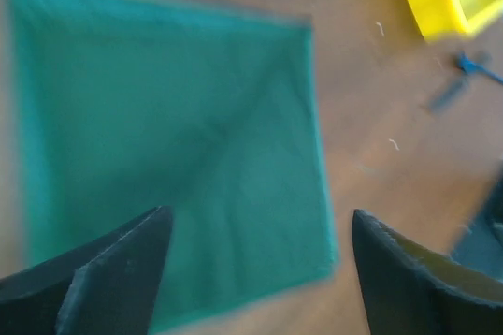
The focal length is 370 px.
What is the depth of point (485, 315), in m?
0.05
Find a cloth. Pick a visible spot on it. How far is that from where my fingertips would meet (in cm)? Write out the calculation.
Where the fingertips would meet: at (259, 215), depth ~ 14.8 cm
Cloth: at (158, 100), depth ~ 27.3 cm
Ahead = object depth - fingertip depth = 27.3 - 14.8 = 12.5 cm
Right of the fingertips ~ -8.3 cm
Down from the fingertips ~ -6.6 cm
Total distance = sqrt(ahead**2 + right**2 + down**2) = sqrt(12.5**2 + (-8.3)**2 + (-6.6)**2) = 16.4 cm
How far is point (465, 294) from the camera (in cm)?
6.6
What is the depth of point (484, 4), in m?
0.50
